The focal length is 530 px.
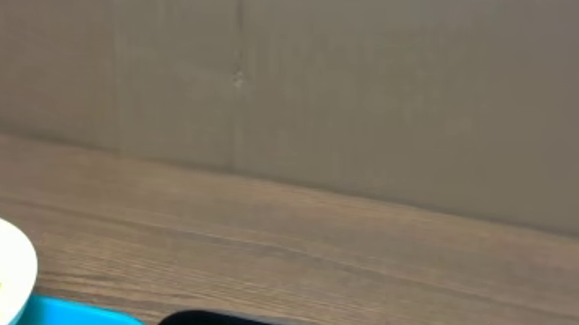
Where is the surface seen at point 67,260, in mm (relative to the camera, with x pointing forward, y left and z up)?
(441, 190, -84)

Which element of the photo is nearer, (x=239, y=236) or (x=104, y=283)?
(x=104, y=283)

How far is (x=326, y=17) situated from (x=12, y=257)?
38.5 cm

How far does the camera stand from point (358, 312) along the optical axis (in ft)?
1.386

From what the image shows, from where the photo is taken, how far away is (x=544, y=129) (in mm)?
574

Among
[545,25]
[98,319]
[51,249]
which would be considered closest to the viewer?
[98,319]

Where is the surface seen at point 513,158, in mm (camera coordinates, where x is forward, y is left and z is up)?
(592, -248, 4)

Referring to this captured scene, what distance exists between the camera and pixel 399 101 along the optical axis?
59.3cm

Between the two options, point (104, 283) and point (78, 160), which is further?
point (78, 160)

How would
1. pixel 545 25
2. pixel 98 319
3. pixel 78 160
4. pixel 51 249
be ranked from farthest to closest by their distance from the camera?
pixel 78 160
pixel 545 25
pixel 51 249
pixel 98 319

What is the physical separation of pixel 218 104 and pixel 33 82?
248mm

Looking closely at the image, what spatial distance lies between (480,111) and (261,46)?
250 millimetres

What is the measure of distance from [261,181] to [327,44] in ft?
0.587

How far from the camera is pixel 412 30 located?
0.564 m

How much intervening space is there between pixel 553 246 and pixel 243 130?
0.374 meters

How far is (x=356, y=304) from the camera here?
1.418ft

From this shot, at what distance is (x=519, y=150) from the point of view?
58.7 cm

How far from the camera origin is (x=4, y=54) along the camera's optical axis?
0.669m

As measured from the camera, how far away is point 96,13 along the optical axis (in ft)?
2.040

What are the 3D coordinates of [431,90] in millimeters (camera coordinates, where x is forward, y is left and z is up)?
(582, -153, 77)

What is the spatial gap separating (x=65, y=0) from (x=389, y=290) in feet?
1.605

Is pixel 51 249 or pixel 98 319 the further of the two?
pixel 51 249

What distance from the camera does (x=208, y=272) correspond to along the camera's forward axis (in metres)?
0.451
